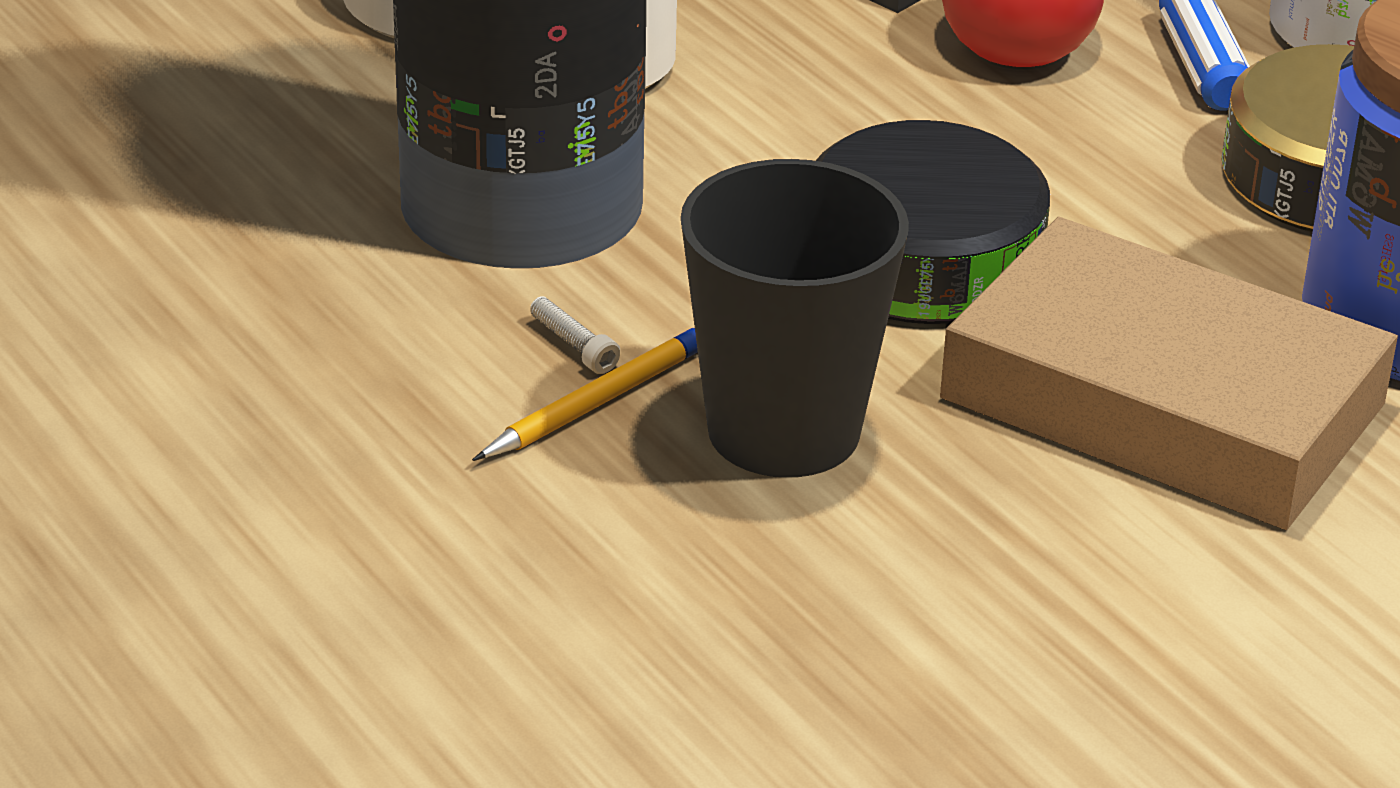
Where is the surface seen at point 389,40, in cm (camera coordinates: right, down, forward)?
(-12.1, -13.8, 125.2)

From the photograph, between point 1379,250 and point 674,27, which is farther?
point 674,27

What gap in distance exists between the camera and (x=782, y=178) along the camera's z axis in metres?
1.037

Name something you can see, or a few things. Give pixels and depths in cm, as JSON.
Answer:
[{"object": "pen", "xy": [593, 394], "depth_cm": 105.9}, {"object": "box", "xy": [1169, 370], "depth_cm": 103.9}]

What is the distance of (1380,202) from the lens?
1.050 metres

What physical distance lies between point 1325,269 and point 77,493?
1.385ft

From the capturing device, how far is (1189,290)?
1076mm

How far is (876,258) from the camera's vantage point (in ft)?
3.381

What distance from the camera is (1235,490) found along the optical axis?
102.4 cm

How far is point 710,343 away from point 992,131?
0.238 meters

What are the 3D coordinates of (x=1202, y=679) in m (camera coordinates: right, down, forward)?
(0.151, 0.086, 0.964)

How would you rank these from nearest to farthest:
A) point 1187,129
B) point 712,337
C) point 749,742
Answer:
1. point 749,742
2. point 712,337
3. point 1187,129

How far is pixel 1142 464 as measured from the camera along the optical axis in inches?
40.94

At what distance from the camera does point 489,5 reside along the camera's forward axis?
3.497 ft

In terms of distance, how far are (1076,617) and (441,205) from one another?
283 millimetres

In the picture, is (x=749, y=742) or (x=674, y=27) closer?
(x=749, y=742)

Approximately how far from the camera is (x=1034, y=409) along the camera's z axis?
3.455ft

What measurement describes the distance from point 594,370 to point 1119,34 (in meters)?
0.310
